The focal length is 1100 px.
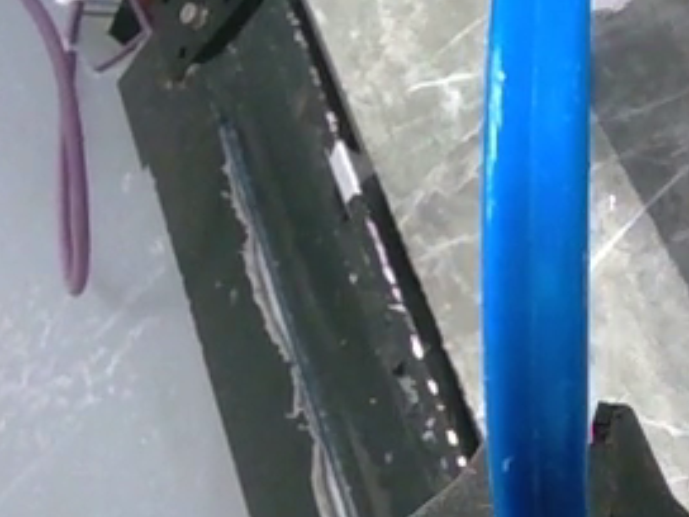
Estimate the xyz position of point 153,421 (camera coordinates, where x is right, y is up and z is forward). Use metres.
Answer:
(-0.087, -0.078, 0.559)

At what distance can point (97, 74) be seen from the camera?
664 mm

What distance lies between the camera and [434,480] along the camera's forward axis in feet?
1.35

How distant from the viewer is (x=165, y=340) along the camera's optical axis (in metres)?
0.56

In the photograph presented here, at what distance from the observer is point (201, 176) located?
1.843ft

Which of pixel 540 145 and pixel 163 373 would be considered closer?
pixel 540 145

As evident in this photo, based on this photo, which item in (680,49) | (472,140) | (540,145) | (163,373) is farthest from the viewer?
(163,373)

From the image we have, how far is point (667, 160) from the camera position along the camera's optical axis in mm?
356

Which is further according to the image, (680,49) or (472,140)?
(472,140)

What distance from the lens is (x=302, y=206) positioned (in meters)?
0.50

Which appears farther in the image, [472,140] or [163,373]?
[163,373]

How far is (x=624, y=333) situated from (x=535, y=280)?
298 mm

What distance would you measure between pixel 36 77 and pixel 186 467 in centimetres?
30.0

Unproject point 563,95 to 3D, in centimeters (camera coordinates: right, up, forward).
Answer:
(1.4, 1.1, 7.2)

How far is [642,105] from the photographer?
0.37 metres

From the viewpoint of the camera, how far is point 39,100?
718 millimetres

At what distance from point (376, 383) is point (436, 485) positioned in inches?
2.08

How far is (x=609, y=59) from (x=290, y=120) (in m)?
0.18

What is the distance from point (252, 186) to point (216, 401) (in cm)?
9.9

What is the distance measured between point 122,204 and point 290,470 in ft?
0.68

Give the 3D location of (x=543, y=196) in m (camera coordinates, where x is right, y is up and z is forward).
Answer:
(0.013, 0.004, 0.071)

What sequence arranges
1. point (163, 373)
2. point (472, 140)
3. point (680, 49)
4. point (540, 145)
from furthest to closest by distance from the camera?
point (163, 373), point (472, 140), point (680, 49), point (540, 145)

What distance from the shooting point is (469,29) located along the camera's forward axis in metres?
0.44
